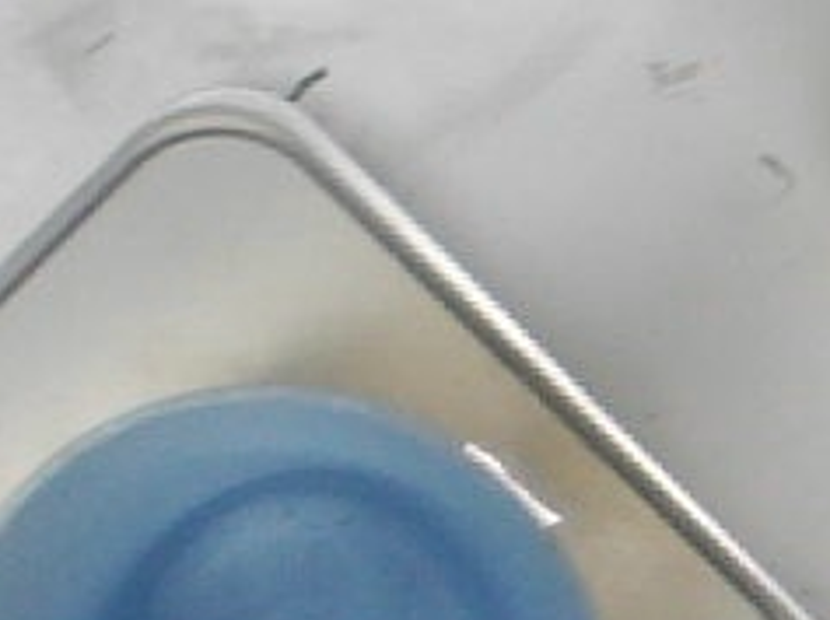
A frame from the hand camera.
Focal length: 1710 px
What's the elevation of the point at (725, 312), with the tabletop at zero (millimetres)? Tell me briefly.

It's 0 mm up.

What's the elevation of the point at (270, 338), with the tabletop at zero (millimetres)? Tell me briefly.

Its height is 35 mm.

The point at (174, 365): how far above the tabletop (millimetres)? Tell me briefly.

Its height is 36 mm.

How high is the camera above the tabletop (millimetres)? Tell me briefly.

It's 301 mm up.

